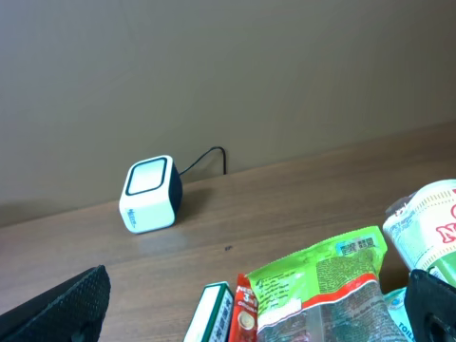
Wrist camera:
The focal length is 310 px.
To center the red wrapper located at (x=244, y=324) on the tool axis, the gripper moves 0.5 inches to the left and 7.1 inches down.
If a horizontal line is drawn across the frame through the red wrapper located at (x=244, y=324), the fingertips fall above it.
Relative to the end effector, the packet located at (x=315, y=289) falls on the right.
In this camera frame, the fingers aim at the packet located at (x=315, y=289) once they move down.
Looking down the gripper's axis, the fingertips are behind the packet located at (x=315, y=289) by 5.1 inches.
